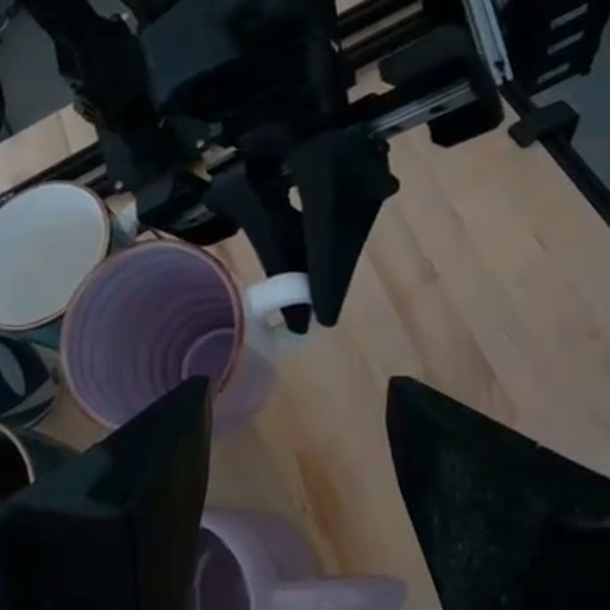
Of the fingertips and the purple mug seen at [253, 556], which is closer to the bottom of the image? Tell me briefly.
The purple mug seen at [253, 556] is nearer the bottom of the image than the fingertips.
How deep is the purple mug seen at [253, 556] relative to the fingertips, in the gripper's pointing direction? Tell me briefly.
Around 9.0 cm to go.
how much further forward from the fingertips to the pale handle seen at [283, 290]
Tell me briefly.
The pale handle seen at [283, 290] is 13.0 cm ahead.
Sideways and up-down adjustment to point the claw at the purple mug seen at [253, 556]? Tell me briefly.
The move is 1.3 cm left and 12.6 cm down.
